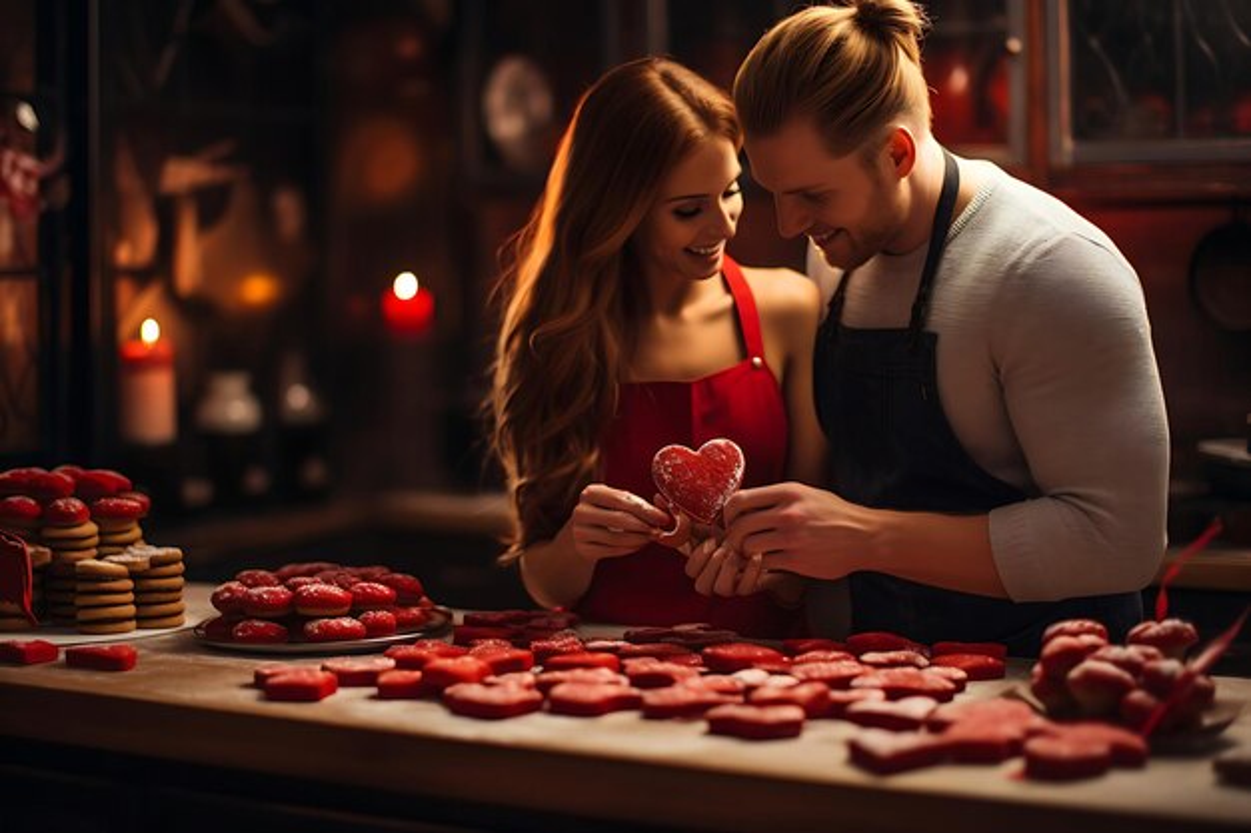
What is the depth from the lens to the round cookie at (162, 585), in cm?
262.7
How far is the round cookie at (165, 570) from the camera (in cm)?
263.8
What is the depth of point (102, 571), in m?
2.566
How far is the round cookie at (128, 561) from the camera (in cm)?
261.3
